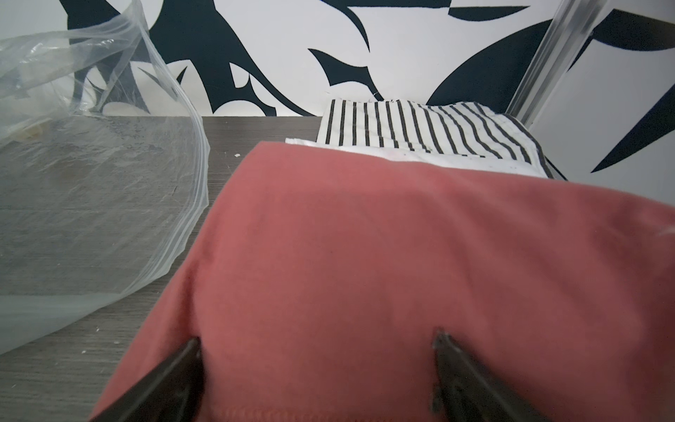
In camera coordinates, the spot at pixel (x=266, y=64) has a depth of 38 centimeters.
From the viewpoint of this photo, the spot at pixel (x=556, y=32) is 32 centimeters away.
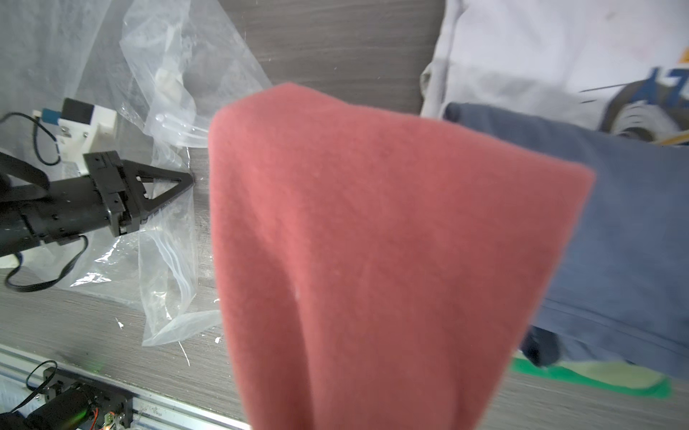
In camera coordinates, the spot at pixel (x=144, y=355) has a depth of 42 centimeters.
From the viewpoint of this photo, the spot at pixel (x=82, y=111) is 28 centimeters away.
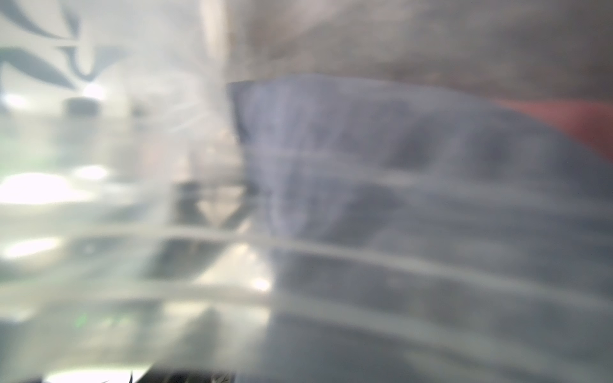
In camera coordinates, the spot at pixel (x=402, y=343) has a depth of 7 centimeters.
From the viewpoint of this photo, the spot at pixel (x=389, y=311) is 8 centimeters away.
